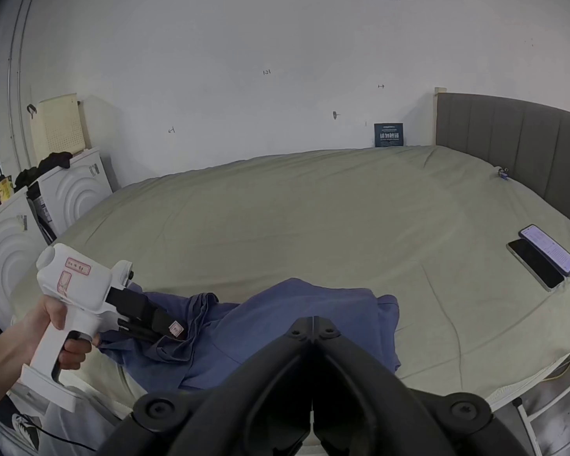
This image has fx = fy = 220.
[request] Tell me the distance between the camera and the spot at (337, 40). In metres, please.
[reply] It's about 0.865 meters away.
[request] Tell me the distance between the camera and the spot at (400, 363). In metres, please.
[reply] It's about 0.202 meters away.
[request] Tell me the distance between the camera and the spot at (311, 252). In metres, please.
[reply] It's about 0.408 meters away.
[request] Tell me the distance between the camera and the spot at (280, 136). In metres, please.
[reply] It's about 1.174 meters away.
